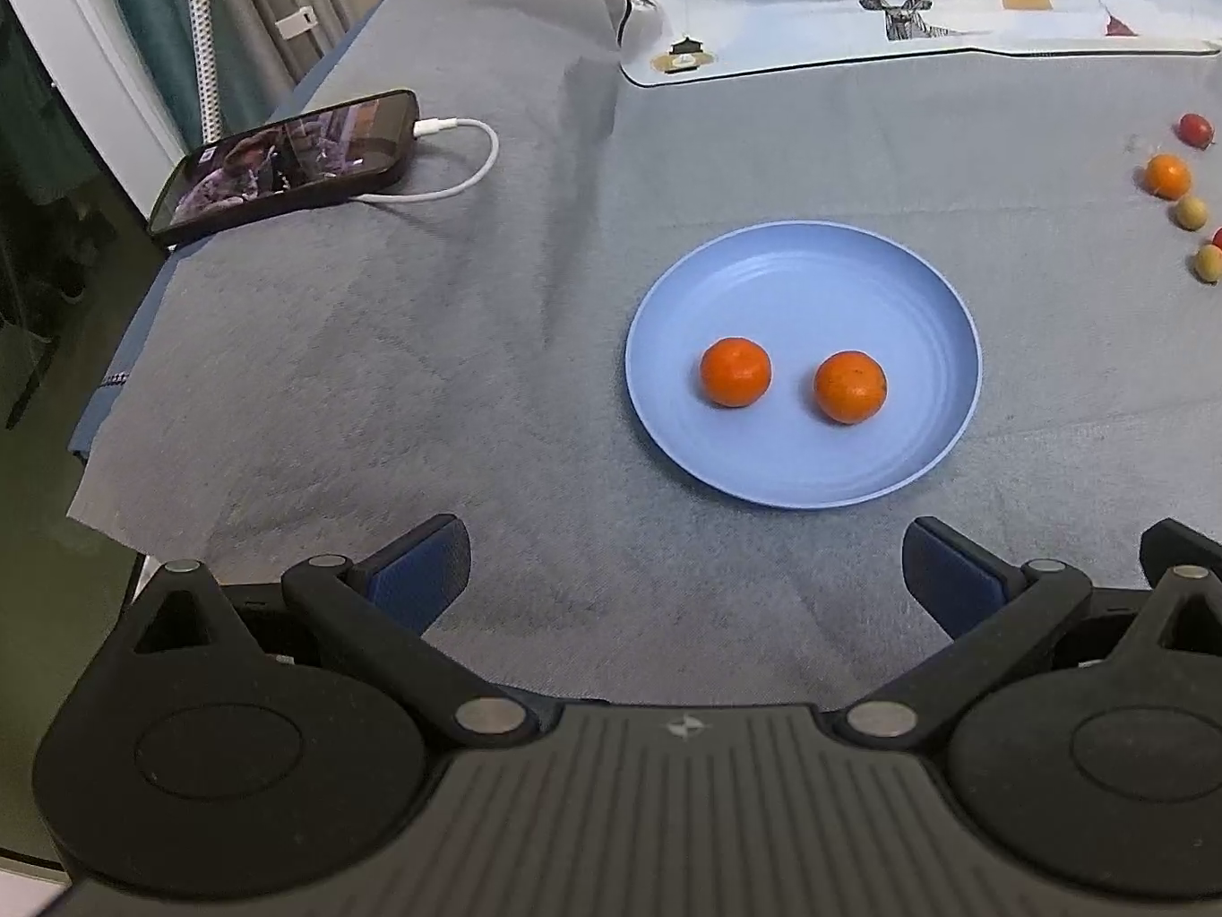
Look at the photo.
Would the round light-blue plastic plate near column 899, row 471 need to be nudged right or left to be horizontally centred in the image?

left

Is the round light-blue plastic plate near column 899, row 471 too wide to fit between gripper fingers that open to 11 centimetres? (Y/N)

Y.

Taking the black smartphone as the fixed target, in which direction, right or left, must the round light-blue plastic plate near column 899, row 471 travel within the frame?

left

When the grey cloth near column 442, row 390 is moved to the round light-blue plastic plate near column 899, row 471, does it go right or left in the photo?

right

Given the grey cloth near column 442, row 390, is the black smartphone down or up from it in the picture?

up

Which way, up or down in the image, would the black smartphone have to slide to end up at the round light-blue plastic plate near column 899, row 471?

down

